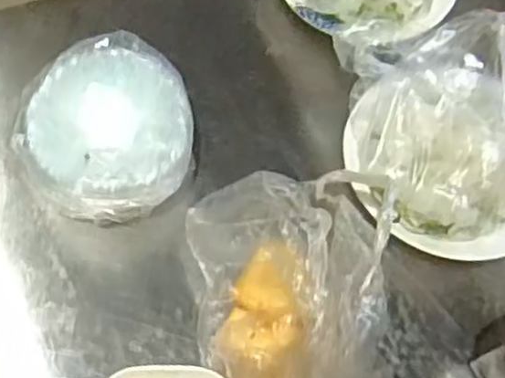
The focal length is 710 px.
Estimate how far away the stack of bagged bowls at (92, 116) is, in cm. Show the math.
Opposite edges: (103, 34), (103, 224)
True size ≈ 17.7 cm
Apparent size = 224 - 34 = 190 px
Distance = focal length * true size / apparent size = 710 * 17.7 / 190 = 66.1 cm
